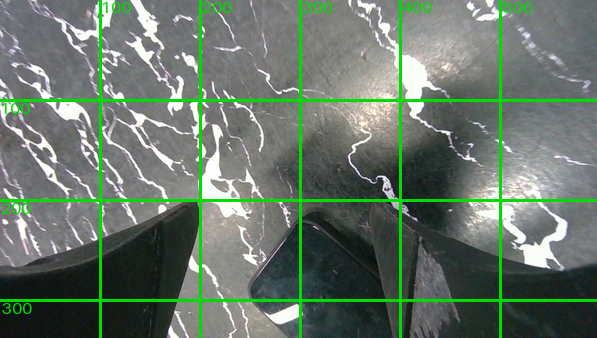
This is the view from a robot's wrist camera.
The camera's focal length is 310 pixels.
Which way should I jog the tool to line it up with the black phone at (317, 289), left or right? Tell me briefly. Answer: Right, no doubt.
